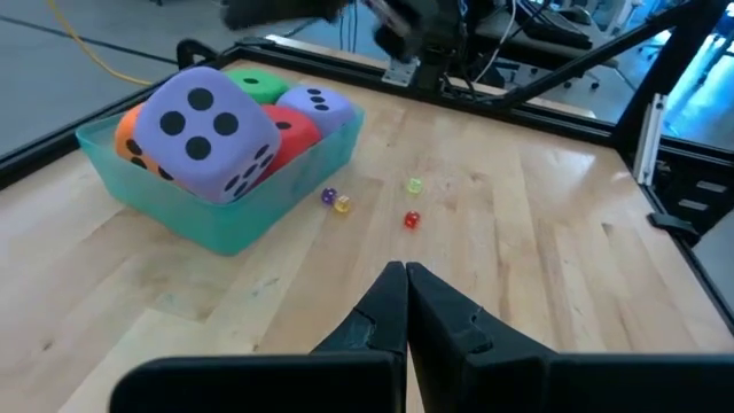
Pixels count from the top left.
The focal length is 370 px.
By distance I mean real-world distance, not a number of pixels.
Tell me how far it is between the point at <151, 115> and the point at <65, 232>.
roughly 0.155 meters
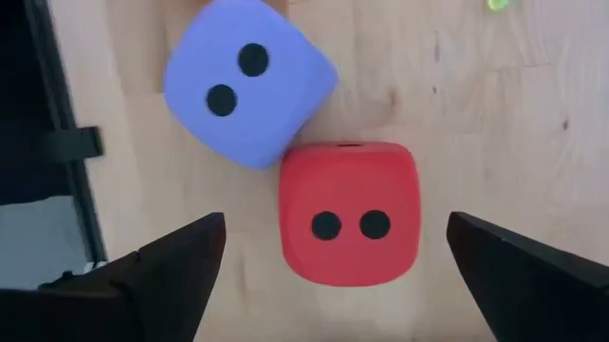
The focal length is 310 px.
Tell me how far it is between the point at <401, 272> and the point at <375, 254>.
roughly 0.019 meters
